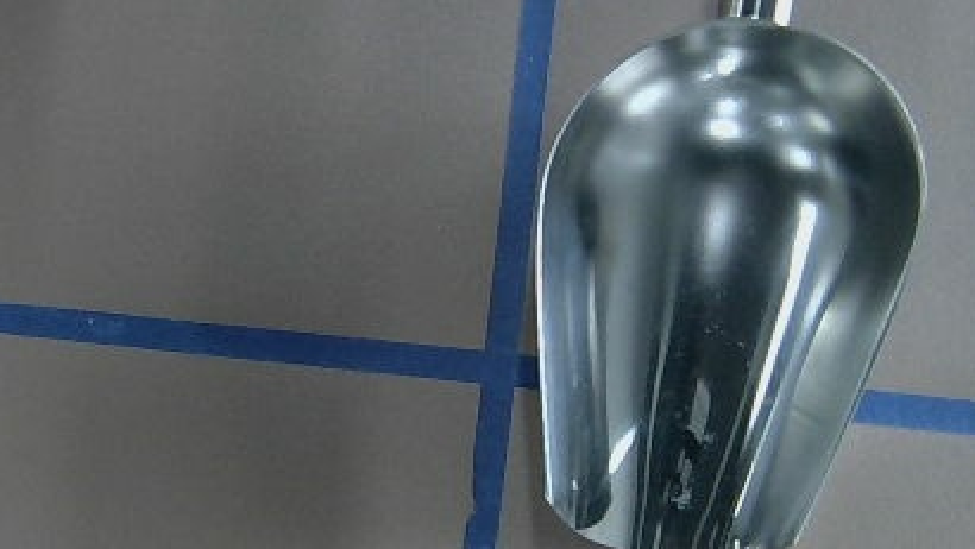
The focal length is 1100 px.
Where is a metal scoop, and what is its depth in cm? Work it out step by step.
Pixel: (724, 300)
Endpoints: (565, 126), (918, 223)
Size in pixels = √((918 − 565)² + (223 − 126)²) = 366 px
Actual size ≈ 9.4 cm
Depth = focal length × actual size ÷ size in pixels = 1100 × 9.4 ÷ 366 = 28.3 cm
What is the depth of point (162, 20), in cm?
34.7
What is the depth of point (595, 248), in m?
0.302
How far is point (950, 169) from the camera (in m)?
0.324
